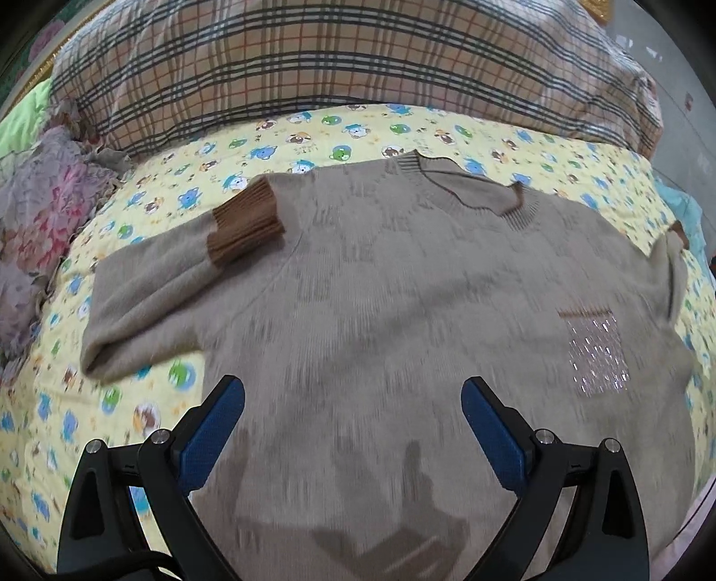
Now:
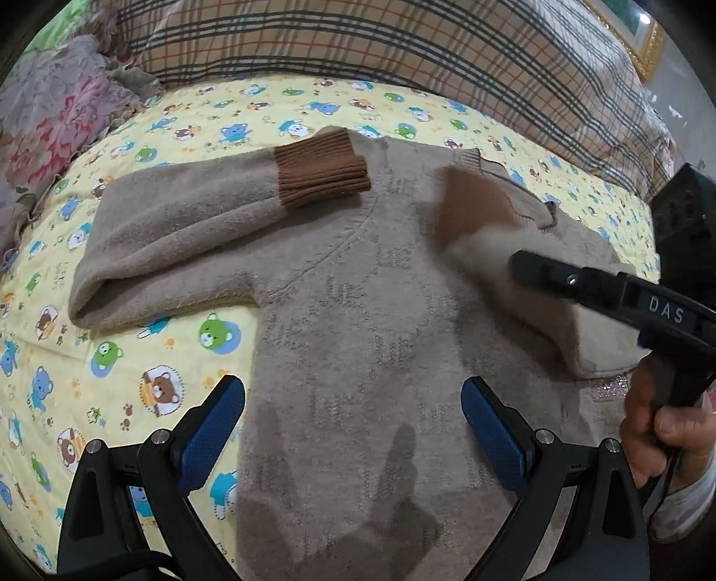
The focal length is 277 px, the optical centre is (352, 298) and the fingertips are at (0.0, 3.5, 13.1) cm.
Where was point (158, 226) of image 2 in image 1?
[130, 298]
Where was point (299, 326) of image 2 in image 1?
[230, 364]
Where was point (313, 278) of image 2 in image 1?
[240, 322]
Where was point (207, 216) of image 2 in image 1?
[161, 285]
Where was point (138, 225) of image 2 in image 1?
[118, 298]
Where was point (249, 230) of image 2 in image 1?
[194, 290]
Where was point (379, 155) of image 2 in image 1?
[308, 188]
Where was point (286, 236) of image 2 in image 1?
[225, 288]
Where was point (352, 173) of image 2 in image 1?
[265, 222]
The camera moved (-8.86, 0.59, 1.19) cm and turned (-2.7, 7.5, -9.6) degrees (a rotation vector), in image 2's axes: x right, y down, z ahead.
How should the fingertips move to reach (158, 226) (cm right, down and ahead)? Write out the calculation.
Same point in image 1: (130, 298)
Lens distortion: too large to triangulate
Depth ~ 14.9 cm
Right of the camera ~ -13.2 cm
Down from the camera ~ -4.9 cm
From the fingertips = (right, down, depth) - fingertips = (-13.2, -4.9, 14.9) - (0.0, 3.5, 13.1) = (-13.2, -8.4, 1.8) cm
Between the fingers? no
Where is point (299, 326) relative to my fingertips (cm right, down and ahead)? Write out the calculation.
Same point in image 1: (230, 364)
Lens distortion: too large to triangulate
Depth ~ 16.1 cm
Right of the camera = (x - centre x) * depth / focal length = (299 - 352) * 16.1 / 277 = -3.1 cm
Down from the camera = (y - centre y) * depth / focal length = (326 - 298) * 16.1 / 277 = 1.6 cm
From the fingertips = (right, down, depth) - fingertips = (-3.1, 1.6, 16.1) - (0.0, 3.5, 13.1) = (-3.1, -1.9, 3.0) cm
Between the fingers? no
